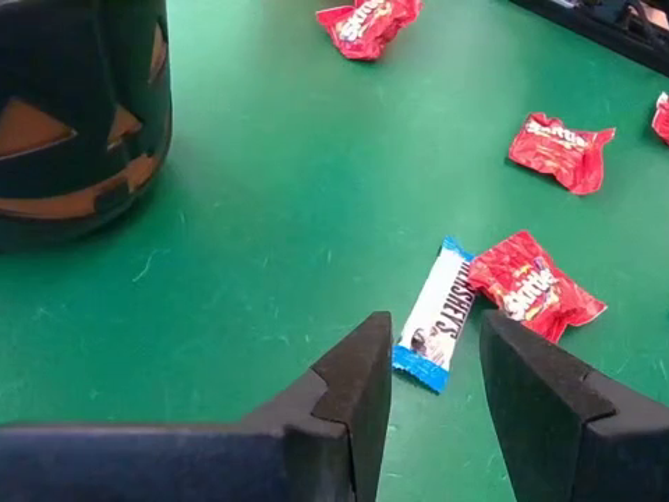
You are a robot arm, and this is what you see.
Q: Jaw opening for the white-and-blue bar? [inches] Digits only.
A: 1.2
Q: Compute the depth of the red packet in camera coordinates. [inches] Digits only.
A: 10.7
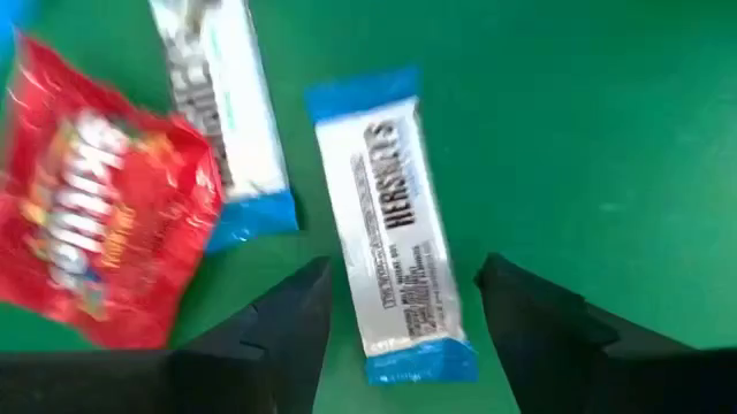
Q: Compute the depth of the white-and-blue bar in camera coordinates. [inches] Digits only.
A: 4.6
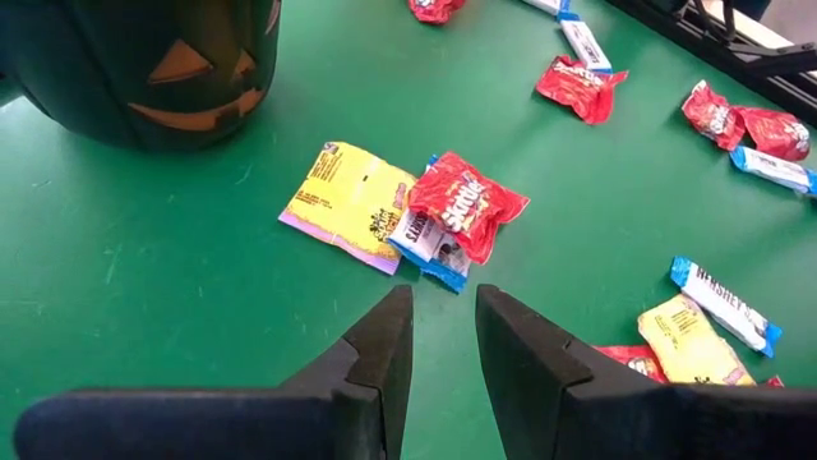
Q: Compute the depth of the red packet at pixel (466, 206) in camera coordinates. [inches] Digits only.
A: 11.2
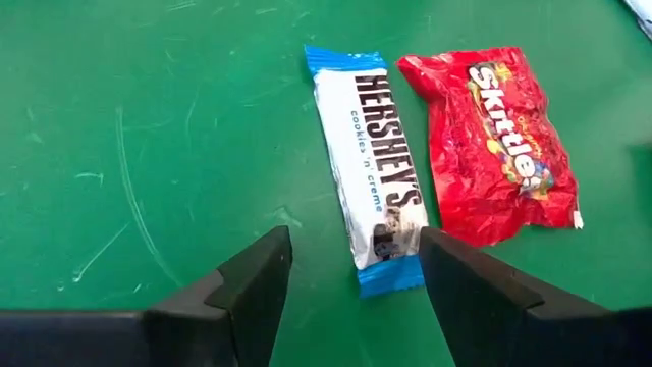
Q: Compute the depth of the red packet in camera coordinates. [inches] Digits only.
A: 4.9
